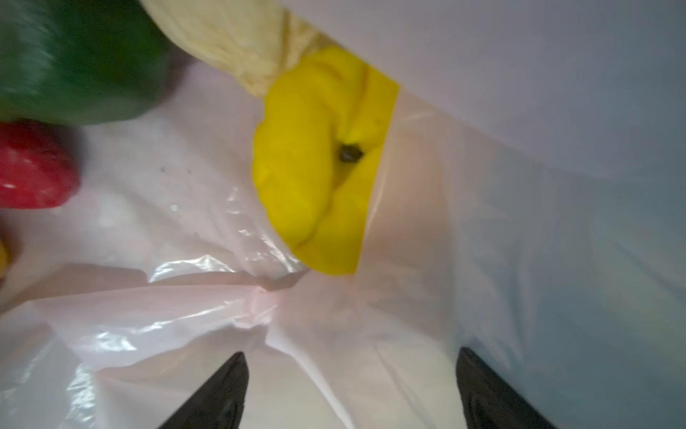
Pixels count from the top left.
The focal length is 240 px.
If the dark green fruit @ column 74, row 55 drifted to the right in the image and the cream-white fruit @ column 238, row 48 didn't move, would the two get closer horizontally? yes
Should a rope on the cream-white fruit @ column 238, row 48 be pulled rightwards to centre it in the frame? yes
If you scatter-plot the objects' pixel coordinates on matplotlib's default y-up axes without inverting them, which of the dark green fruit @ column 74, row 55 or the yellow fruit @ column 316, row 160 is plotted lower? the dark green fruit
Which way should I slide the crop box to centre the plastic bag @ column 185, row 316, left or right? left
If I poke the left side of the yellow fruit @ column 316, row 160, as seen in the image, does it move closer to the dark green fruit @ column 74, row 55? no
